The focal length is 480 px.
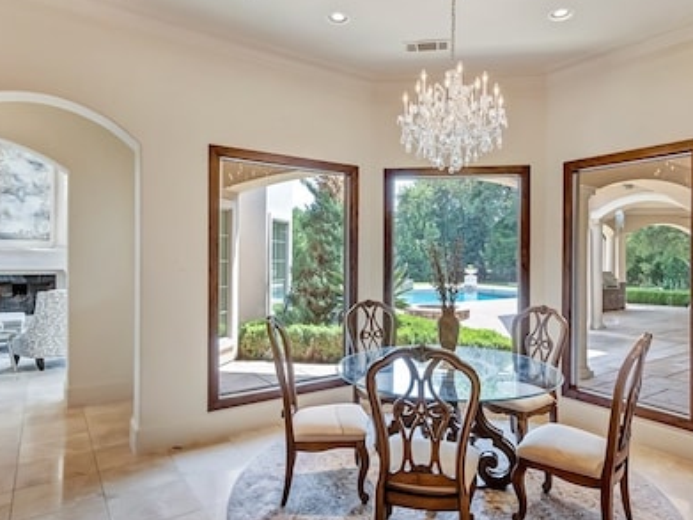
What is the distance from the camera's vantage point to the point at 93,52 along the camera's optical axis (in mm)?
3591

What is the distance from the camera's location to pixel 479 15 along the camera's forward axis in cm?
342

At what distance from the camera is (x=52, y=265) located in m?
8.44

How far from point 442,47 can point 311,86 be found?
4.12ft

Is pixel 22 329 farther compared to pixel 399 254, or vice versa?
pixel 22 329

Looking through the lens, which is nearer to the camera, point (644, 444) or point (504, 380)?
point (504, 380)

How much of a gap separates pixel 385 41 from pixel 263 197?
73.4 inches

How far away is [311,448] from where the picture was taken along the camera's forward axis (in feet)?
9.74

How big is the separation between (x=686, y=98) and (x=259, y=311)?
4.21m

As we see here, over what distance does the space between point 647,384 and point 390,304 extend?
97.3 inches

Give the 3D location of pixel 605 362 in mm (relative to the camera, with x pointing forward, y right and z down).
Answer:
(4593, 2566, 1014)

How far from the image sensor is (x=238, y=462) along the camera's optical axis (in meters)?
3.61

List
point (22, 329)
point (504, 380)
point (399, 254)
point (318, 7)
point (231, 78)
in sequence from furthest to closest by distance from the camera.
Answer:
point (22, 329)
point (399, 254)
point (231, 78)
point (318, 7)
point (504, 380)

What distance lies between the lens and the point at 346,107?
4711mm

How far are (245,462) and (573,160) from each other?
12.2ft

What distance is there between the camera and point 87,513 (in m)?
2.97

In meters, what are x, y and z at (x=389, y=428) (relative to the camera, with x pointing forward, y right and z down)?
(2.47, 0.23, 0.86)

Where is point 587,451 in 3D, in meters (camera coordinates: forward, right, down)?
(2.51, 1.30, 1.03)

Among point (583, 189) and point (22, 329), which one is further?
point (22, 329)

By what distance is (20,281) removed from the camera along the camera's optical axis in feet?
27.8

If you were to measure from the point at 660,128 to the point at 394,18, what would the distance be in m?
2.25

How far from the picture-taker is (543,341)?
3892mm

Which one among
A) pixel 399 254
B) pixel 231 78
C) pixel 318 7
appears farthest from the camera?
pixel 399 254
